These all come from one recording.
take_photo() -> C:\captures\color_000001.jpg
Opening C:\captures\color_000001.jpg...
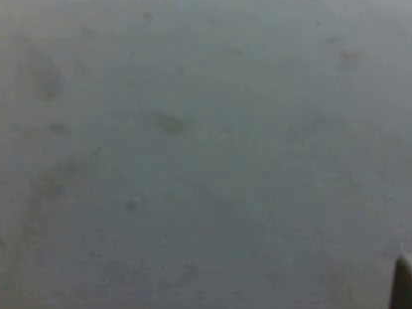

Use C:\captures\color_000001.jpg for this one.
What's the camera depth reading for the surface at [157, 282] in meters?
~0.248m

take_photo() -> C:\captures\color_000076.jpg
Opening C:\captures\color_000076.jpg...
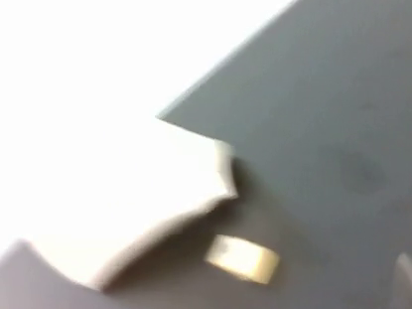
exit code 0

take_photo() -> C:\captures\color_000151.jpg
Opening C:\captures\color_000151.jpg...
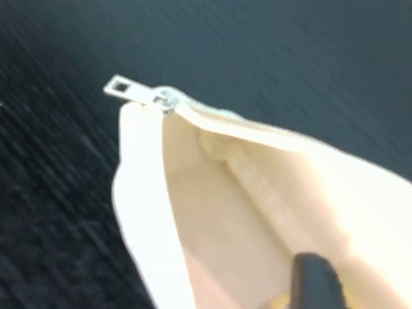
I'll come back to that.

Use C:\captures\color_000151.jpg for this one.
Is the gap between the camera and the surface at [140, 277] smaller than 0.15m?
No

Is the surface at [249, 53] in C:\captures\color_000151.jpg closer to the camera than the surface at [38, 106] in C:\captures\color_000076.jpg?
Yes

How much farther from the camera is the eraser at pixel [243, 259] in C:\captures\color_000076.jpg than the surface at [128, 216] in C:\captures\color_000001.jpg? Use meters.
0.151m

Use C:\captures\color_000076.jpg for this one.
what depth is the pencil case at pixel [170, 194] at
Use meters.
~0.499m

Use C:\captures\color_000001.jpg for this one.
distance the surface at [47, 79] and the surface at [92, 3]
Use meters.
~0.079m

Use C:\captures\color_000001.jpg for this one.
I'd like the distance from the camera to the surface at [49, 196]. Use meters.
~0.272m

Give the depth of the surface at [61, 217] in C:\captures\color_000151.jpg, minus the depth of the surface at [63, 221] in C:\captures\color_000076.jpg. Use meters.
-0.237m

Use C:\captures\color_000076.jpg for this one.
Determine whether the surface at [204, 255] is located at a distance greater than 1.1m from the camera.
No

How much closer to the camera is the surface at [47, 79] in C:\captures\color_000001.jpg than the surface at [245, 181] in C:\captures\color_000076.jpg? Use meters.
0.136m

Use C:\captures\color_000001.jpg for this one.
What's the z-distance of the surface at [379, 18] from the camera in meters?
~0.398m

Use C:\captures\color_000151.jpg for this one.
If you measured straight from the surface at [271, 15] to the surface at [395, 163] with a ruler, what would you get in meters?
~0.106m

